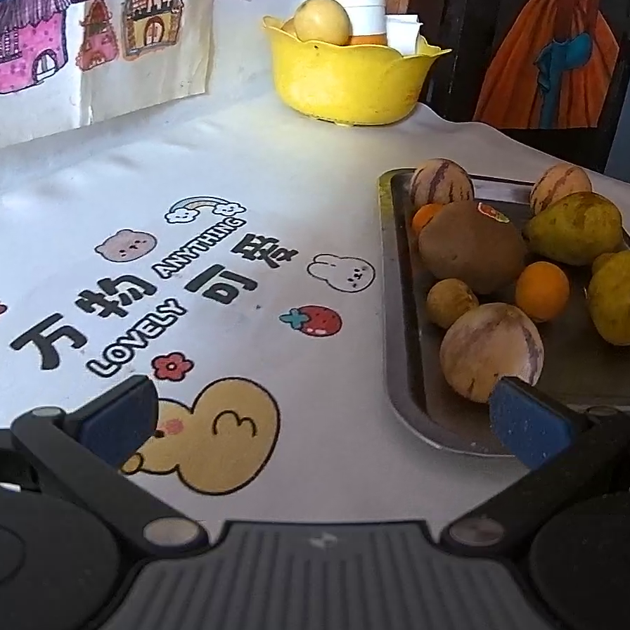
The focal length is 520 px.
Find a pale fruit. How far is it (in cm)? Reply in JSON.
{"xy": [320, 18], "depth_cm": 46.6}
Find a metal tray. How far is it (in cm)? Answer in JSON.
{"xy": [586, 370], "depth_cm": 25.2}
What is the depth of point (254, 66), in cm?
59.6
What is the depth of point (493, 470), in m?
0.192
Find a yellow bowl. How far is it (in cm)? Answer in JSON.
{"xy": [348, 85], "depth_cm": 51.1}
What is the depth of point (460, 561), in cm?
5.3
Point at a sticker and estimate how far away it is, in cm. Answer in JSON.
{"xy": [219, 441], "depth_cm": 19.1}
